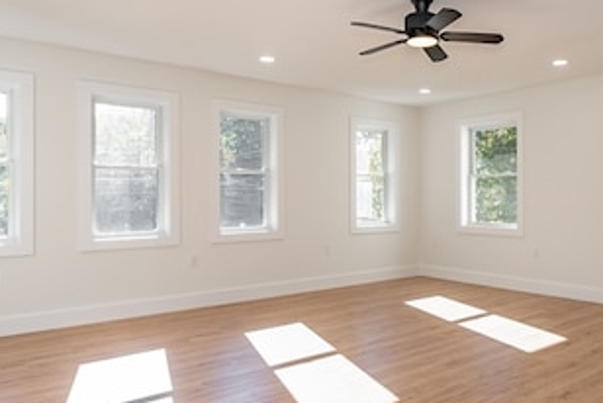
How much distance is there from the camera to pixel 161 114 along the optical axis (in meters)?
6.08

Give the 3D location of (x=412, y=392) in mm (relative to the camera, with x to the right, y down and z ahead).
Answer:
(691, 1176, 3356)

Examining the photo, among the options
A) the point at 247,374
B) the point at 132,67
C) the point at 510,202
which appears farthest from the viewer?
the point at 510,202

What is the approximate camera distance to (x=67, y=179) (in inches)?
219

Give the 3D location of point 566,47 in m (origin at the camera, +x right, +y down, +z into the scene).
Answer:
(2.38, -1.38, 4.70)

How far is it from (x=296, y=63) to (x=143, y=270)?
257 cm

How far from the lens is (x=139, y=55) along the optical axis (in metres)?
5.70

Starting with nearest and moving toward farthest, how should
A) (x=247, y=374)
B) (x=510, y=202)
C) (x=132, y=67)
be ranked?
(x=247, y=374)
(x=132, y=67)
(x=510, y=202)

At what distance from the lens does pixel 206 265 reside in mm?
6297

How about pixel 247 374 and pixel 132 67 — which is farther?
pixel 132 67

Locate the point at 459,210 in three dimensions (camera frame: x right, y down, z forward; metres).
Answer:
(2.21, 0.12, 7.52)

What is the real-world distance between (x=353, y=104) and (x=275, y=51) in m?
2.33

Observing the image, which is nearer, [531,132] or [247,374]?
[247,374]

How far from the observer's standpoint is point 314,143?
23.2 feet

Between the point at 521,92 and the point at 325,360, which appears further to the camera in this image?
the point at 521,92

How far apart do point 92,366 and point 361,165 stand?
14.7 feet

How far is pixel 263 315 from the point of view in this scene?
18.7ft

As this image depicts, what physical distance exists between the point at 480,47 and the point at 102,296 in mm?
4215

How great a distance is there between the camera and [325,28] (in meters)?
4.45

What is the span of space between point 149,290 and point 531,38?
4.36 metres

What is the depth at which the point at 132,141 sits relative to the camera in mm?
5953

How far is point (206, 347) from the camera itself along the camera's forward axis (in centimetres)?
463

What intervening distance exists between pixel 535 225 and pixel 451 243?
142 cm
